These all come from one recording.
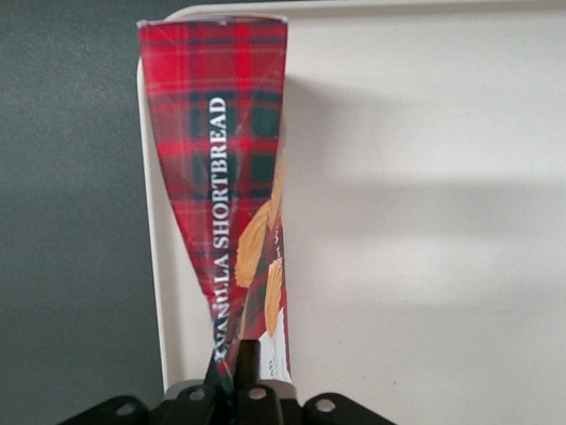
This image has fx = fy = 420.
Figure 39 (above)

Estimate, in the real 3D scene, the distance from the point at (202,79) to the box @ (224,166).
2 cm
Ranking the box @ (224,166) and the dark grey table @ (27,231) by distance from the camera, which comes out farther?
the dark grey table
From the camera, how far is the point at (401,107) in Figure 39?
22 cm
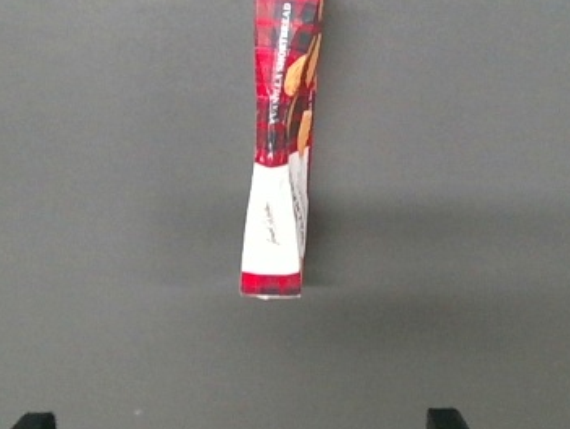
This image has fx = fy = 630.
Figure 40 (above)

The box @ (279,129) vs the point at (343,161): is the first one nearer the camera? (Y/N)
Y
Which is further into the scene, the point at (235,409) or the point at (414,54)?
the point at (235,409)
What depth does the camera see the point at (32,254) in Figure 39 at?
23 cm
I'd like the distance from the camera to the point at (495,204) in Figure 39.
22 cm
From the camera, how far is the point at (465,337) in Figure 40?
54 cm
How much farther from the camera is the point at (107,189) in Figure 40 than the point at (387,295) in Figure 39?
28 cm
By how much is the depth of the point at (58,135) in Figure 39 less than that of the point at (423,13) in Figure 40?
26 cm
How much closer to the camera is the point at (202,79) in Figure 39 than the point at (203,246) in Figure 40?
41 cm
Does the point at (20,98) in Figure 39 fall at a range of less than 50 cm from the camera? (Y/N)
Y
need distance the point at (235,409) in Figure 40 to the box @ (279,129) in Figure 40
28 cm
